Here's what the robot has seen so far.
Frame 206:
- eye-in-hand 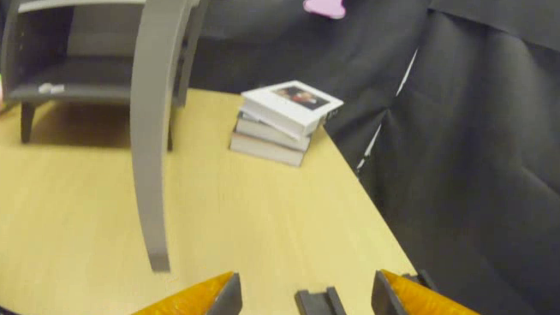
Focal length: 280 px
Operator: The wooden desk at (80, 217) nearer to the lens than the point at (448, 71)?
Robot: yep
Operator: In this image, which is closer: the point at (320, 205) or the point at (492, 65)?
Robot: The point at (320, 205).
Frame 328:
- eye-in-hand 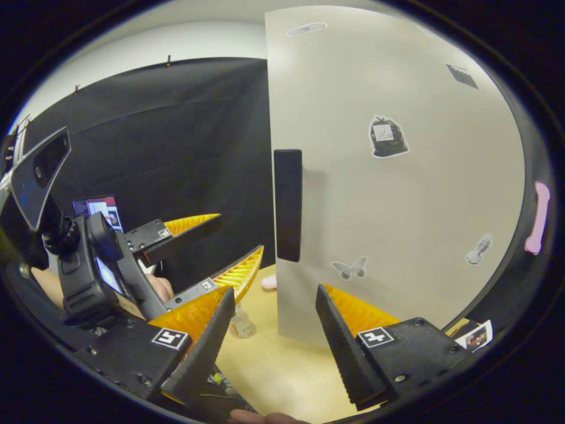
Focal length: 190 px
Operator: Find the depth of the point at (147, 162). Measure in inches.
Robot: The camera is 23.1 inches from the point at (147, 162).
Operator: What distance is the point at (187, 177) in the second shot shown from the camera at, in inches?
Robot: The point at (187, 177) in the second shot shown sits about 24.0 inches away.
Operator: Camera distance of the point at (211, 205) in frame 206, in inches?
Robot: Maybe 15.8 inches.
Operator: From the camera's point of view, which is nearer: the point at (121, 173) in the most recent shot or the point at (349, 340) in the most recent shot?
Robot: The nearer one is the point at (349, 340) in the most recent shot.
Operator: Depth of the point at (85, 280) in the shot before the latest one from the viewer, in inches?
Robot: It's about 8.9 inches away.
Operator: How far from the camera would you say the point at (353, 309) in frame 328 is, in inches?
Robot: It's about 3.9 inches away.
